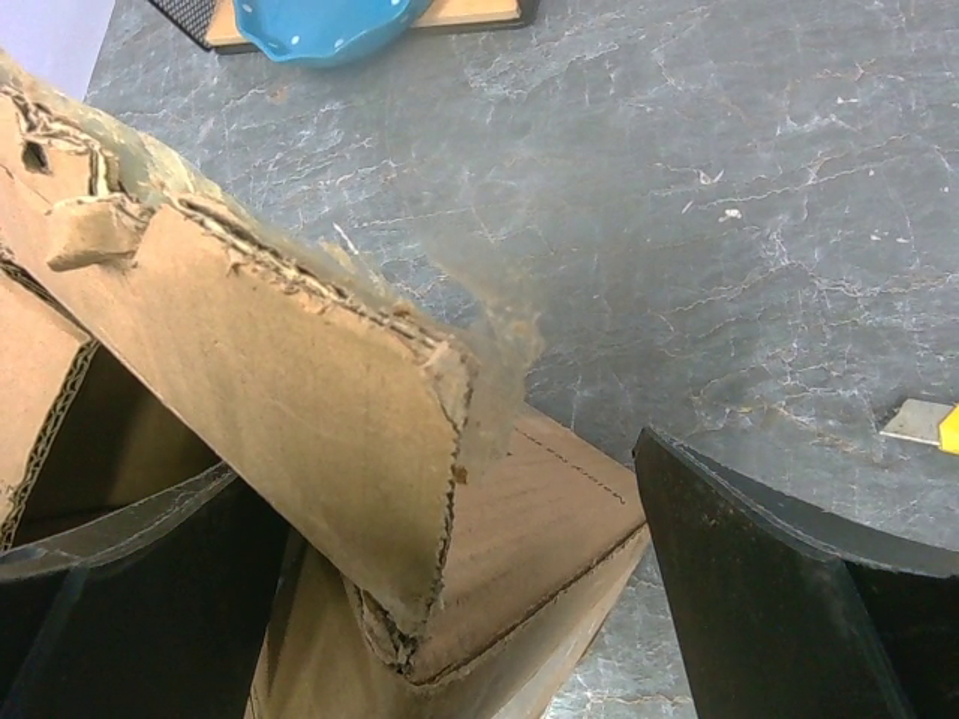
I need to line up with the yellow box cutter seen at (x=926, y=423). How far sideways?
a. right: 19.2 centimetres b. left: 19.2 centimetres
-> a
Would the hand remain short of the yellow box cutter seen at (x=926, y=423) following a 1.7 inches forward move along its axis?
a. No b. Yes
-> b
